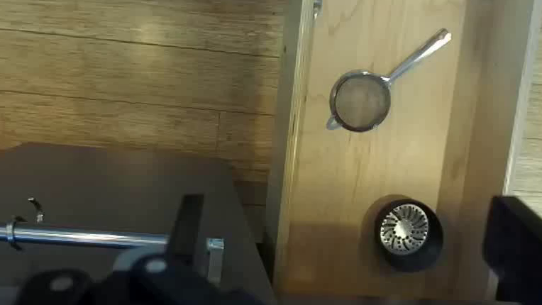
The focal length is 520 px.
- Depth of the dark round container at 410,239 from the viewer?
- ~654 mm
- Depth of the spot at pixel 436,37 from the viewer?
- ~651 mm
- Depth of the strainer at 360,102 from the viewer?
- ~649 mm
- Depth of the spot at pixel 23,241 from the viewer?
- ~392 mm
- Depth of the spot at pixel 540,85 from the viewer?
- ~1150 mm
